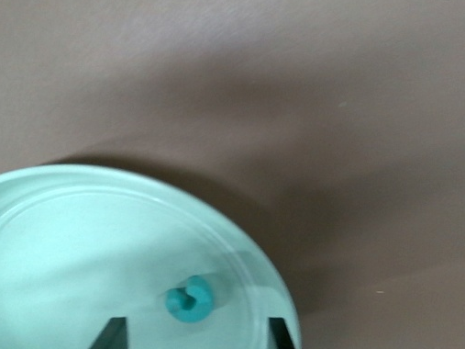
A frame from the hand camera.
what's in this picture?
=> a small curled teal piece sits on a pale mint green plate, with the dark tips of a gripper at the bottom edge.
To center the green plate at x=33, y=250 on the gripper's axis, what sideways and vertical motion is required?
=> 83 millimetres left and 35 millimetres up
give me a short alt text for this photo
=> a little teal object on a mint plate, seen from above.
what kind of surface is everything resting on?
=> it's a plain brownish surface with a few small light marks.
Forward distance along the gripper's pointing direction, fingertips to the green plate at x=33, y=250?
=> 16 millimetres
